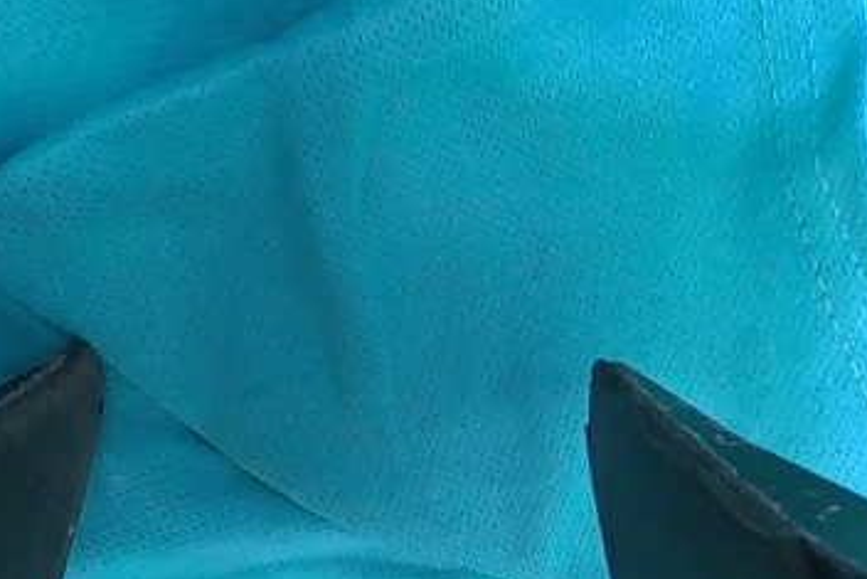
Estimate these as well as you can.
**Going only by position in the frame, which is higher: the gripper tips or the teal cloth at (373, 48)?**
the teal cloth at (373, 48)

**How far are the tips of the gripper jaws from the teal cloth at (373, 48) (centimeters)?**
5.0

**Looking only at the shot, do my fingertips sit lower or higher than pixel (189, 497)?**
higher

